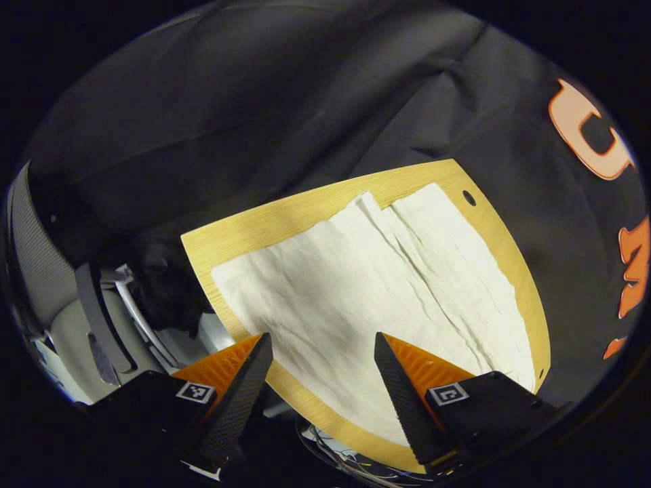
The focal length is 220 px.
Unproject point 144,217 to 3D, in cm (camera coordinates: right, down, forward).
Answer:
(-48.9, -8.6, 43.1)

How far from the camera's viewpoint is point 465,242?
386 mm

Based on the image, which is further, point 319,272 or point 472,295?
point 472,295

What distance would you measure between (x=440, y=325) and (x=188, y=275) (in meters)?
0.67

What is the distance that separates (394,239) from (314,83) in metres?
0.47

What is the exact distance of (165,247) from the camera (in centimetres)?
50.8

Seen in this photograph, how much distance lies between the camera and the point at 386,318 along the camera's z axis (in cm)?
24.5

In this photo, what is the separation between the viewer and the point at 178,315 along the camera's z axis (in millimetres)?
534

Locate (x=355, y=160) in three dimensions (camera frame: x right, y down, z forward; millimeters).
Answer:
(111, -349, 743)

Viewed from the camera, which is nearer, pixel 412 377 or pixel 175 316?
pixel 412 377

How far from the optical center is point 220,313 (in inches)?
7.34

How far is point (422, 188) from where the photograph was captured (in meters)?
0.43

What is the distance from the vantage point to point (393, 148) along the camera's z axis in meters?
0.61

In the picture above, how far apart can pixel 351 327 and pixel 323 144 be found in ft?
2.19

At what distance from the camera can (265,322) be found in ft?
0.64

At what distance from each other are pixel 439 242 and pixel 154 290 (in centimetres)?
69.7

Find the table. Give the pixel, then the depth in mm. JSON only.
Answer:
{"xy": [270, 227], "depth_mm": 252}

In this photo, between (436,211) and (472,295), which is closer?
(472,295)
